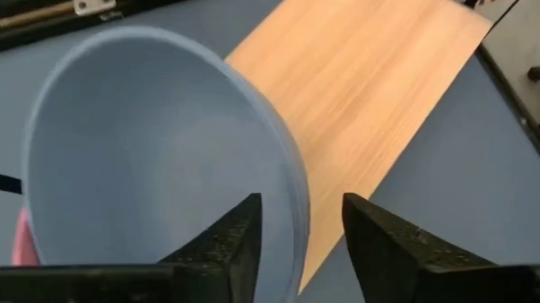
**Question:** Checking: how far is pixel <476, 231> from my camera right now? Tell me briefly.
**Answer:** Depth: 26.5 centimeters.

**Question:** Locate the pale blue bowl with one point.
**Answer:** <149, 144>

